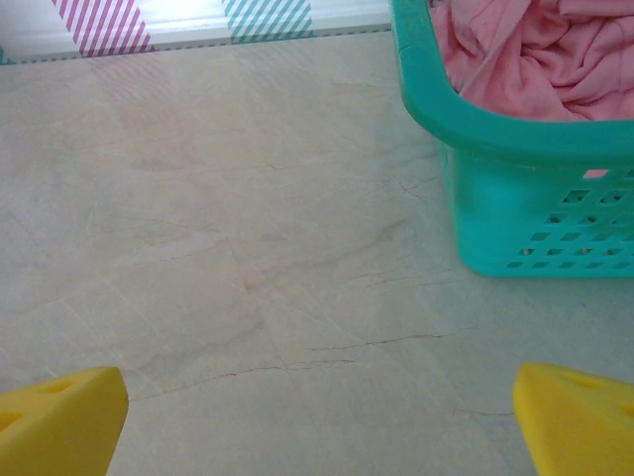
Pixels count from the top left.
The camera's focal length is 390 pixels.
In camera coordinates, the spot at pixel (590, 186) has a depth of 5 in.
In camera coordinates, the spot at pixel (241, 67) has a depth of 14 in.
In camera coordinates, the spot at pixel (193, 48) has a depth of 16 in.
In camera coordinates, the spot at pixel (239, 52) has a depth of 15 in.
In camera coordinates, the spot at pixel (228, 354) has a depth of 7 in.
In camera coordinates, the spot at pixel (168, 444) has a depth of 6 in.
